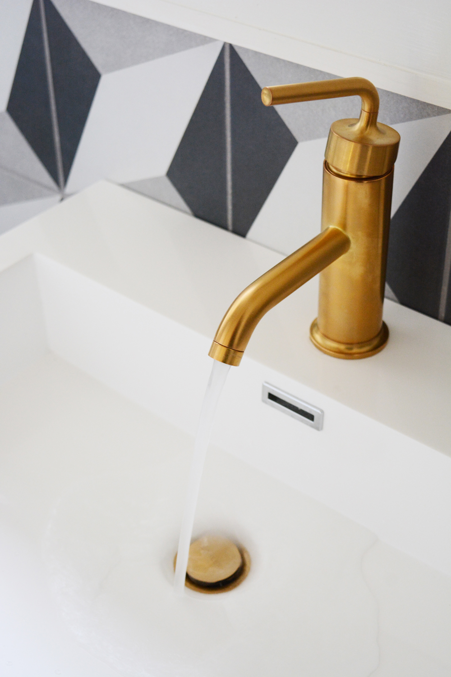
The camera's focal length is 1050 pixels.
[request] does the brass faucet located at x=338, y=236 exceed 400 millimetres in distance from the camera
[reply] yes
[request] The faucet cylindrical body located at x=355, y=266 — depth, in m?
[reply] I'd estimate 0.761 metres.
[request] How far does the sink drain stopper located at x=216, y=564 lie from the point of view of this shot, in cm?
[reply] Estimated at 80.4 centimetres.
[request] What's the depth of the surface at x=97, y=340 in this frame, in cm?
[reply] It's about 92.2 centimetres away.
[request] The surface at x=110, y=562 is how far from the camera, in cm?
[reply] Somewhere near 80.1 centimetres.
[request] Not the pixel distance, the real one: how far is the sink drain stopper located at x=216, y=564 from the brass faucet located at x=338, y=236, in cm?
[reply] approx 26.7 centimetres
